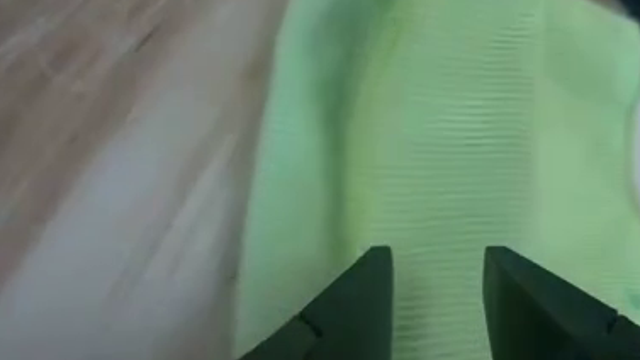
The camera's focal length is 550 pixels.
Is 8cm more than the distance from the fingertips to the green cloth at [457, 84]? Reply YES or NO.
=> YES
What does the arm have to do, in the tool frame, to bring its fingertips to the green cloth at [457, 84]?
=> right by 0.7cm, up by 2.8cm, forward by 3.7cm
